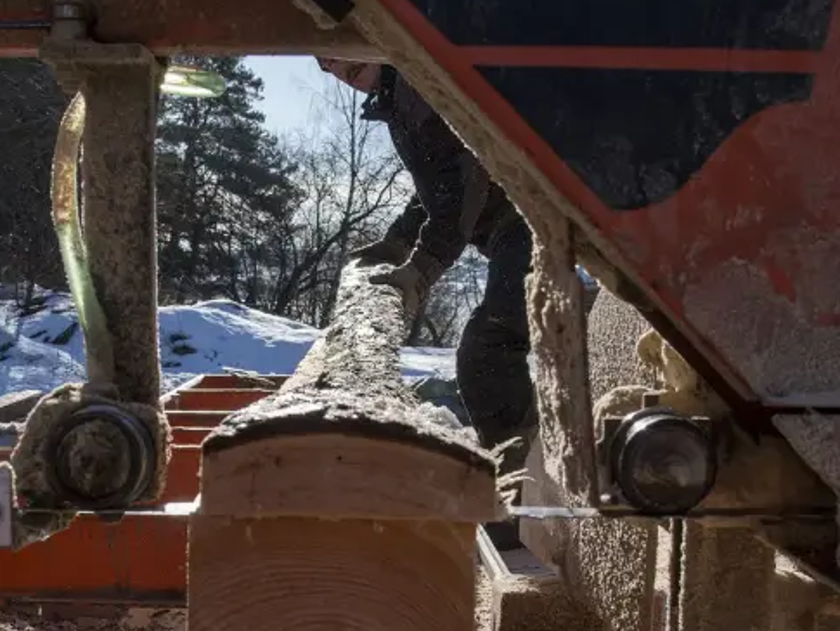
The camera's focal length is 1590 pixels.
Operator: Say the depth of the dark trousers. (Unit: m) Round it. Tell me briefly.
Robot: Looks like 4.9 metres.
